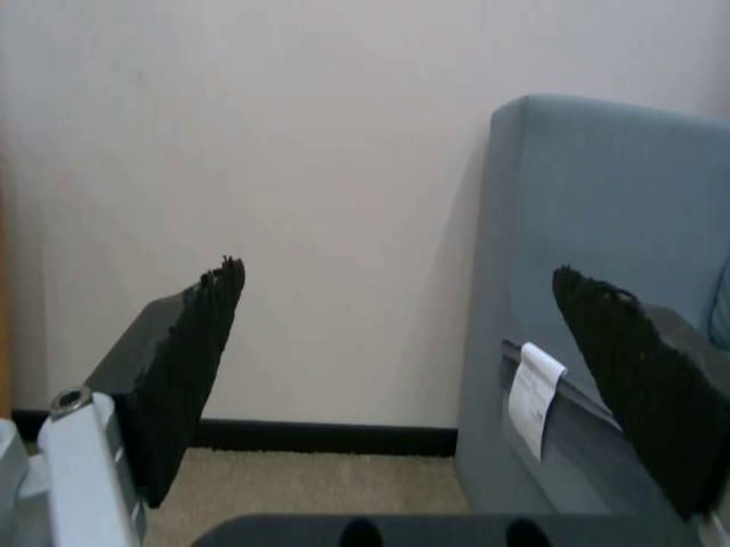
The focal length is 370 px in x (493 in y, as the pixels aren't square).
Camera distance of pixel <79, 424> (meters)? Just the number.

0.062

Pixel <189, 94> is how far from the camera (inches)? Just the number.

26.5

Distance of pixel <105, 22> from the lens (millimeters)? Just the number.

643

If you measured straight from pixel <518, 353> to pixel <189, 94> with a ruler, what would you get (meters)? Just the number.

0.648

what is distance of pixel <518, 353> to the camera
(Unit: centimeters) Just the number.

50.8

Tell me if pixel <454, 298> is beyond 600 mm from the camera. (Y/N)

Y.

